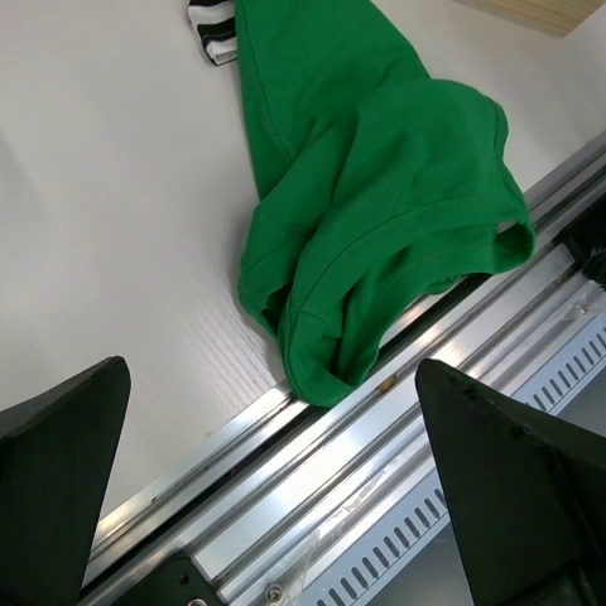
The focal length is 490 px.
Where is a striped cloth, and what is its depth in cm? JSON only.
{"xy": [212, 22], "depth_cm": 38.8}
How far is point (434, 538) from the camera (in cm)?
37.5
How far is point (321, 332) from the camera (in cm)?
33.5
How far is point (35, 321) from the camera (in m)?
0.331
